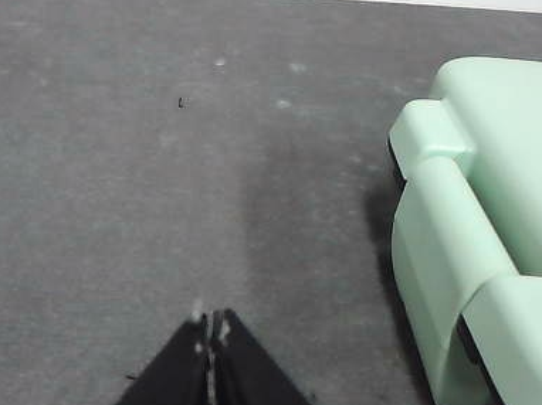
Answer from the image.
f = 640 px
1. Measure how far point 294,371 and point 379,64 are from each other. Report lengths in inches. Leave out the unit.
13.7
2. Please give distance of point 26,163 from point 363,380. Report lengths in inches. Leave out the unit.
8.9
3. What is the distance between the camera and point 471,375? Report lengths in inches. Leave out the unit.
9.4
4. How far do you reckon point 471,375 is from point 229,14? Report lengths in inches. Leave out the unit.
18.2
5. I'd like the distance from the camera to point 229,14. Report lengths in inches. Leave out the unit.
24.3
